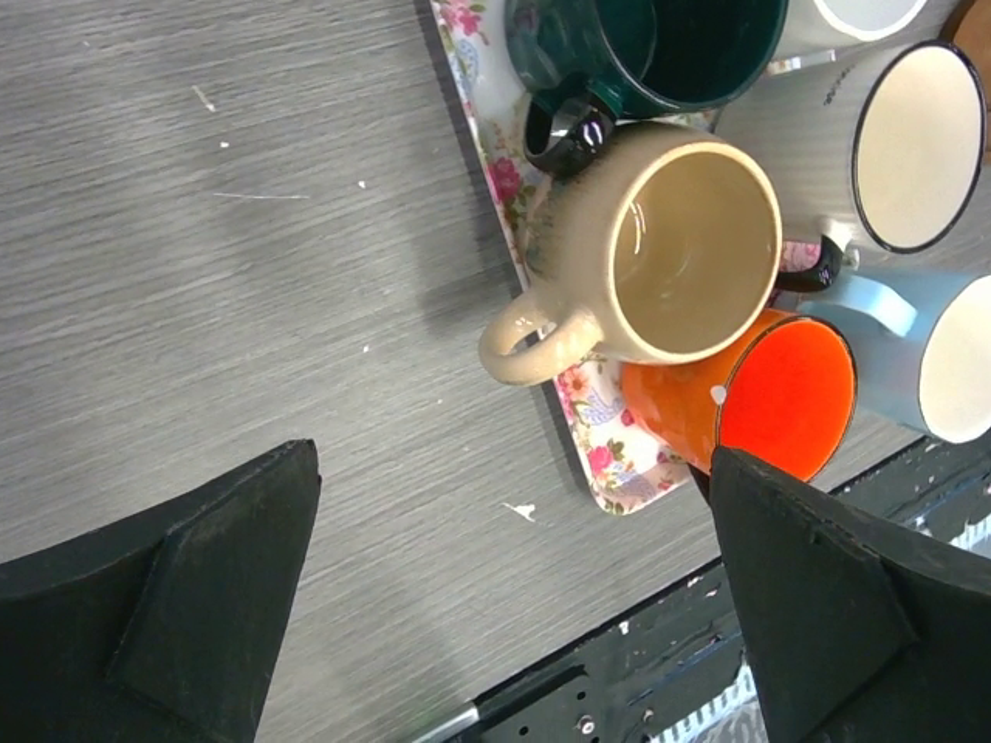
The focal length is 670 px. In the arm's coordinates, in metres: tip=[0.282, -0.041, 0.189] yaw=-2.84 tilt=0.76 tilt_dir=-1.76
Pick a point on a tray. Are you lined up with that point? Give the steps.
Tray: at (635, 471)
Spot straight below the gripper: (359, 338)
Gap right in the picture ≈ 0.155 m
Gap up in the picture ≈ -0.089 m
Picture right, in the arm's axes = (cos(yaw), sin(yaw)) = (cos(-2.84), sin(-2.84)) = (-0.955, -0.297)
Picture up, in the arm's axes = (-sin(yaw), cos(yaw)) = (0.297, -0.955)
Move = gap right · picture right + gap up · picture up = 0.155 · (-0.955, -0.297) + (-0.089) · (0.297, -0.955) = (-0.174, 0.039) m
New position = tip + move = (0.282, -0.041) + (-0.174, 0.039) = (0.108, -0.002) m
Distance to move = √((-0.174)² + 0.039²) = 0.178 m
Lined up (within 0.02 m)? 0.178 ≥ 0.02, so no
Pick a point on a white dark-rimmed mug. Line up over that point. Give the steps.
White dark-rimmed mug: at (863, 127)
Spot straight below the gripper: (359, 338)
Gap right in the picture ≈ 0.186 m
Gap up in the picture ≈ 0.089 m
Picture right, in the arm's axes = (cos(yaw), sin(yaw)) = (cos(-2.84), sin(-2.84)) = (-0.955, -0.297)
Picture up, in the arm's axes = (-sin(yaw), cos(yaw)) = (0.297, -0.955)
Move = gap right · picture right + gap up · picture up = 0.186 · (-0.955, -0.297) + 0.089 · (0.297, -0.955) = (-0.151, -0.140) m
New position = tip + move = (0.282, -0.041) + (-0.151, -0.140) = (0.131, -0.181) m
Distance to move = √((-0.151)² + (-0.140)²) = 0.206 m
Lined up already (within 0.02 m)? 0.206 ≥ 0.02, so no
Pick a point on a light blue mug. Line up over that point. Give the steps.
Light blue mug: at (936, 325)
Spot straight below the gripper: (359, 338)
Gap right in the picture ≈ 0.235 m
Gap up in the picture ≈ 0.007 m
Picture right, in the arm's axes = (cos(yaw), sin(yaw)) = (cos(-2.84), sin(-2.84)) = (-0.955, -0.297)
Picture up, in the arm's axes = (-sin(yaw), cos(yaw)) = (0.297, -0.955)
Move = gap right · picture right + gap up · picture up = 0.235 · (-0.955, -0.297) + 0.007 · (0.297, -0.955) = (-0.222, -0.076) m
New position = tip + move = (0.282, -0.041) + (-0.222, -0.076) = (0.060, -0.117) m
Distance to move = √((-0.222)² + (-0.076)²) = 0.235 m
Lined up already (within 0.02 m)? 0.235 ≥ 0.02, so no
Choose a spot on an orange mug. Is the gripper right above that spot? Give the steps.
Orange mug: at (762, 401)
Spot straight below the gripper: (359, 338)
Gap right in the picture ≈ 0.160 m
Gap up in the picture ≈ -0.027 m
Picture right, in the arm's axes = (cos(yaw), sin(yaw)) = (cos(-2.84), sin(-2.84)) = (-0.955, -0.297)
Picture up, in the arm's axes = (-sin(yaw), cos(yaw)) = (0.297, -0.955)
Move = gap right · picture right + gap up · picture up = 0.160 · (-0.955, -0.297) + (-0.027) · (0.297, -0.955) = (-0.161, -0.022) m
New position = tip + move = (0.282, -0.041) + (-0.161, -0.022) = (0.121, -0.063) m
Distance to move = √((-0.161)² + (-0.022)²) = 0.162 m
Lined up (within 0.02 m)? 0.162 ≥ 0.02, so no
